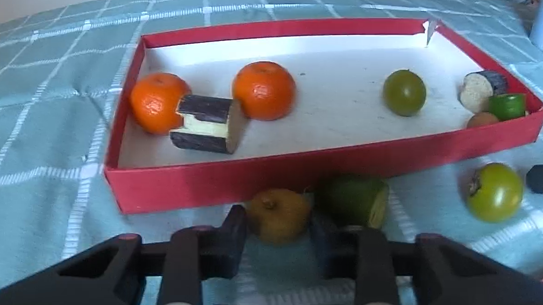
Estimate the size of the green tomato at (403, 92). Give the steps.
Real span ≈ 3.5 cm
Opposite edges: (383, 83), (425, 102)
Span in the image = sqrt((425 - 383)^2 + (102 - 83)^2) = 46 px
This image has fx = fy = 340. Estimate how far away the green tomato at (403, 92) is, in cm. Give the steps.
Depth = focal length * real span / span in the image = 340 * 3.5 / 46 = 25.9 cm
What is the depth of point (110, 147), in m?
0.166
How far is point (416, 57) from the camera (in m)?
0.344
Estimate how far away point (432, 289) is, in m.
0.070
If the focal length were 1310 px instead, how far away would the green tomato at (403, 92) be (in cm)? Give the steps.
Depth = focal length * real span / span in the image = 1310 * 3.5 / 46 = 99.7 cm
